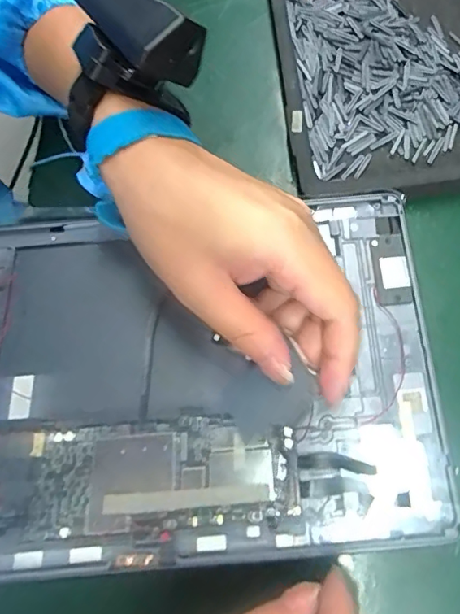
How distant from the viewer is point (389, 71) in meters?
0.302

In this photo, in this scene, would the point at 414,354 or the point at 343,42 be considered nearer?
the point at 414,354

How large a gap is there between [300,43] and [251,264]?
0.683 feet

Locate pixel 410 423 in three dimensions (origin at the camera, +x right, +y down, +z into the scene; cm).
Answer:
(8.9, 5.4, 24.8)

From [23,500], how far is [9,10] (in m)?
0.244

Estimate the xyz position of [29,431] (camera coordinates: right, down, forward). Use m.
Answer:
(-0.093, 0.055, 0.274)

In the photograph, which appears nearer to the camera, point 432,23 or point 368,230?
point 368,230

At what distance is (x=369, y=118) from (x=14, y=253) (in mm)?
229

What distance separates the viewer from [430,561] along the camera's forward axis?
0.254 m

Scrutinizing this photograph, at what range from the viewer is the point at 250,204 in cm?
19.9

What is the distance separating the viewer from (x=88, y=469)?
26.6 centimetres

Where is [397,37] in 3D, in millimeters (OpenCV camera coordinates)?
(118, -188, 309)

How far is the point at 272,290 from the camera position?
0.826 ft

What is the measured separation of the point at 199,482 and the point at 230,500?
16 mm

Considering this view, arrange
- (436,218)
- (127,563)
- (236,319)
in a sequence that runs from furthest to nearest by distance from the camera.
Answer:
(436,218), (127,563), (236,319)

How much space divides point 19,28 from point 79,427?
0.214 metres

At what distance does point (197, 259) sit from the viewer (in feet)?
0.680

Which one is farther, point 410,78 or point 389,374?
point 410,78

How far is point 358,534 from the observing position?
0.793ft

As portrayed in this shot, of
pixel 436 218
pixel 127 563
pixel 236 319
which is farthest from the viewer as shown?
pixel 436 218

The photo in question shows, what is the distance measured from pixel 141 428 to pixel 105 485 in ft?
0.089

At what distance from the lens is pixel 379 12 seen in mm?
320

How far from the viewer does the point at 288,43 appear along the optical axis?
320 mm
